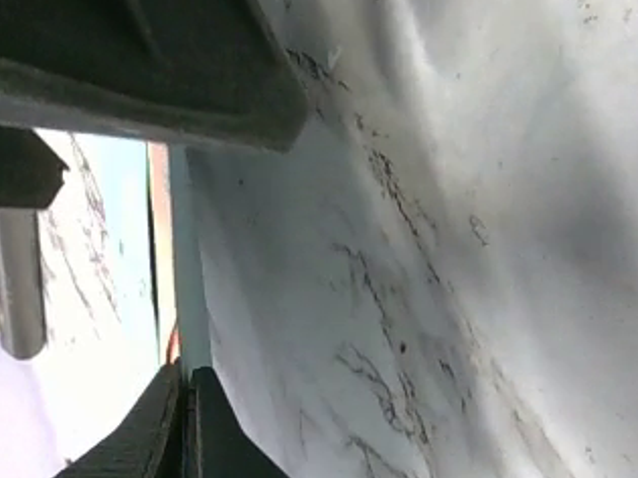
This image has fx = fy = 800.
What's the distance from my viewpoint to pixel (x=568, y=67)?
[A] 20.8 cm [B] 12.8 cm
[B]
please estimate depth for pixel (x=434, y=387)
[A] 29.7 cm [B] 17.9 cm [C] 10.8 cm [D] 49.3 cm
[B]
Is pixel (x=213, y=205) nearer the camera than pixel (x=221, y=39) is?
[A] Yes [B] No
[B]
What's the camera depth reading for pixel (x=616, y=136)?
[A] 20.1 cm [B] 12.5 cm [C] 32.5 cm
[B]
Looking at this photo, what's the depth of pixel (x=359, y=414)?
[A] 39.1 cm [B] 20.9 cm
[B]
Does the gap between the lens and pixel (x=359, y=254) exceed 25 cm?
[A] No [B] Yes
[A]
